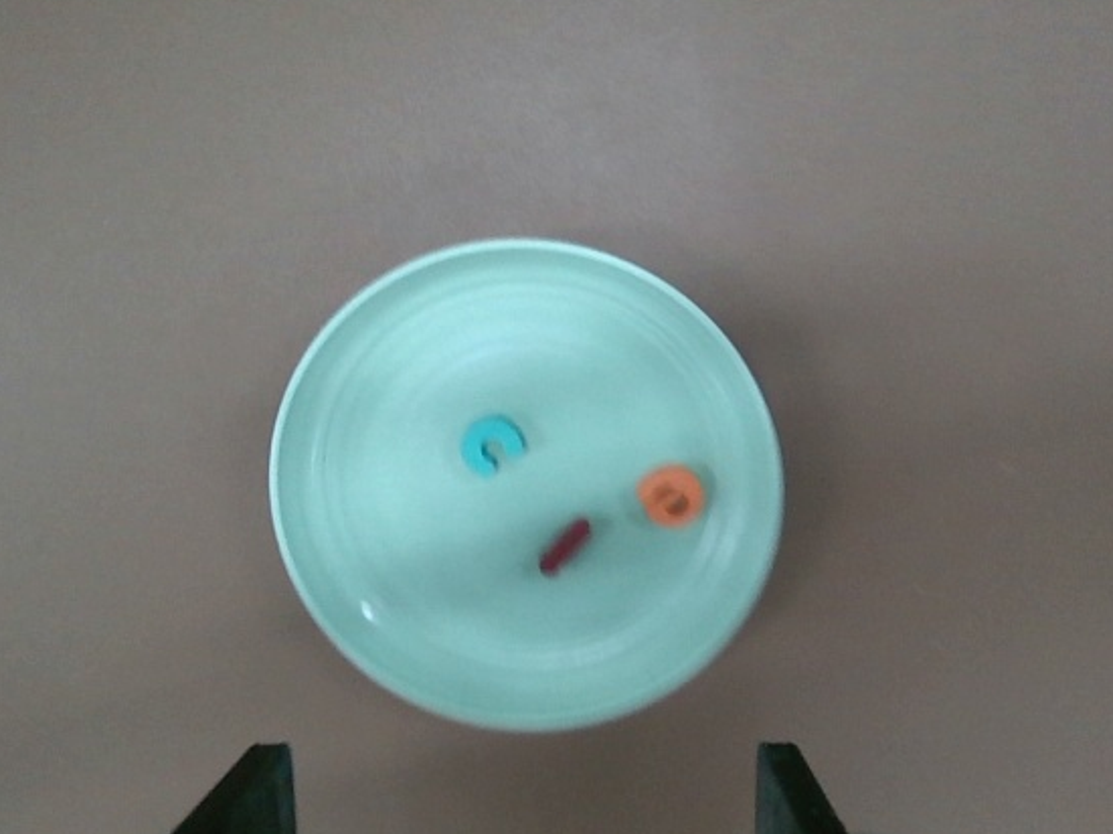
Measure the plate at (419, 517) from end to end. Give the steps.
Real span: about 19.6 cm
Edges: (270, 484), (782, 484)
Span in the image = 782 - 270 = 512 px
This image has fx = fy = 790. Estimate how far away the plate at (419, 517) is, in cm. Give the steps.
Distance from the camera = focal length * real span / span in the image = 790 * 19.6 / 512 = 30.2 cm
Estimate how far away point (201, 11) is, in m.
0.281
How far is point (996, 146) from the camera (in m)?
0.291
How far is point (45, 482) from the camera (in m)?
0.327
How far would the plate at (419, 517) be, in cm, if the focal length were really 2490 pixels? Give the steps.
Distance from the camera = focal length * real span / span in the image = 2490 * 19.6 / 512 = 95.3 cm
